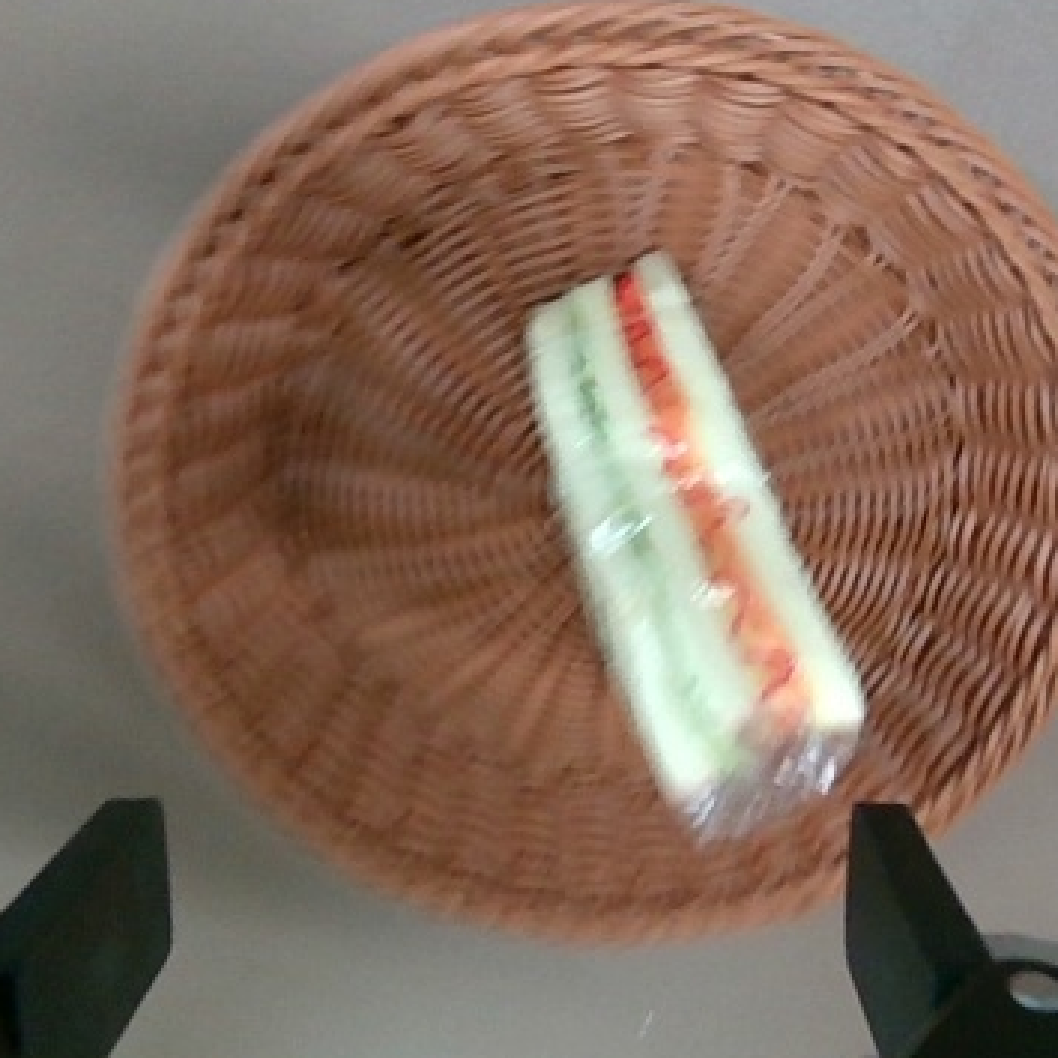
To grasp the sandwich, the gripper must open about 5.3 cm.
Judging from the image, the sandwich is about 15.7 cm long.
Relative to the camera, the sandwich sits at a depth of 28.9 cm.
